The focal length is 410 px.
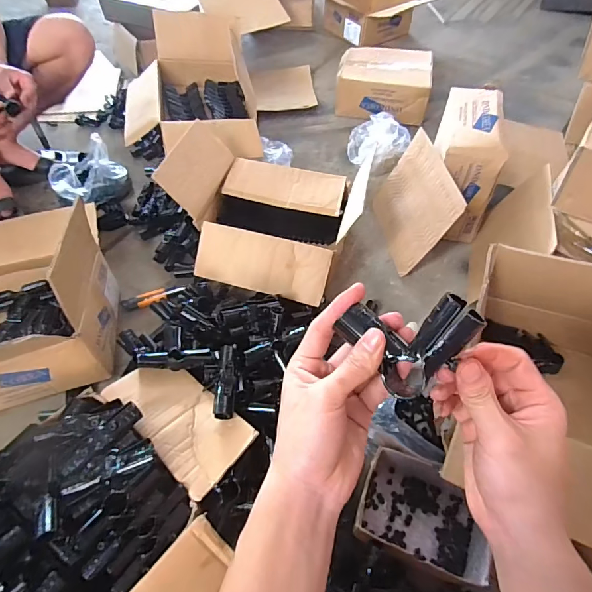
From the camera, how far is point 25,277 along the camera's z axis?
1.009 meters

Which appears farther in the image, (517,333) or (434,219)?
(434,219)

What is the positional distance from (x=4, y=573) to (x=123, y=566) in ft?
0.456

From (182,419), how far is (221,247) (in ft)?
1.316

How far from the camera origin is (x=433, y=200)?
38.50 inches

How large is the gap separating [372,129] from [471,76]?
883 millimetres

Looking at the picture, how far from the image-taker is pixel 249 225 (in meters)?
1.173

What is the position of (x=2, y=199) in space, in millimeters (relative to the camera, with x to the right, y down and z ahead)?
(-923, -310, 1318)

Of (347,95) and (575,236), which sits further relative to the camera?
(347,95)

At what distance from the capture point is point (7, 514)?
601 mm

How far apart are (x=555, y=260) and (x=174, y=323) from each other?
757 millimetres

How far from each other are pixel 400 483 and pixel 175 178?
79.6 centimetres

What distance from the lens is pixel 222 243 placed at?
0.945 metres

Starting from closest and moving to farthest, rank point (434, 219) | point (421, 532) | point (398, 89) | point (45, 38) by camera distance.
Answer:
1. point (421, 532)
2. point (434, 219)
3. point (45, 38)
4. point (398, 89)

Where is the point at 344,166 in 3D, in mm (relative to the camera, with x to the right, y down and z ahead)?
(159, -423, 1302)

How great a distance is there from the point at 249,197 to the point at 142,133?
0.428 meters

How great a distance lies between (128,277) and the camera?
1061mm

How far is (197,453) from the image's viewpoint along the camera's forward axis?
0.679 meters

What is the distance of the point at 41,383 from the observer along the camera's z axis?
79.2 cm

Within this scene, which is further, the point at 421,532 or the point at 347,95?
the point at 347,95

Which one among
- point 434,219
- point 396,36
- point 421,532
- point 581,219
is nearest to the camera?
point 421,532

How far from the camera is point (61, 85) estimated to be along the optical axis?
1.143 meters

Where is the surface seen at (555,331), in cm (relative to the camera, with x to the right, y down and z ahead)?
(54.9, 7.3, 83.2)
